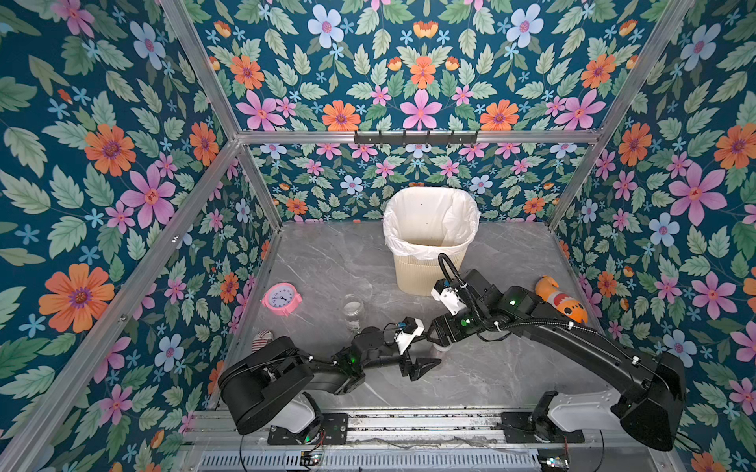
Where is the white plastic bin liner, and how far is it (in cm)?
(428, 223), 98.4 cm
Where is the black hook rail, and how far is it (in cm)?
(379, 138), 93.4 cm
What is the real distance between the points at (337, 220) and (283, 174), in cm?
28.5
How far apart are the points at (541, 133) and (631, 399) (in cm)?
82.0
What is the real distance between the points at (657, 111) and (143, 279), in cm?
129.5
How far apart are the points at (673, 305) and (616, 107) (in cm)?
59.1
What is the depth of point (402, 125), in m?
0.934
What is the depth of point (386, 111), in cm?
89.6
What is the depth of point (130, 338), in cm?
60.9
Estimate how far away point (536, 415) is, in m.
0.665
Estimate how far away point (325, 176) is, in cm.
108.3
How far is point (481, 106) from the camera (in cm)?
88.6
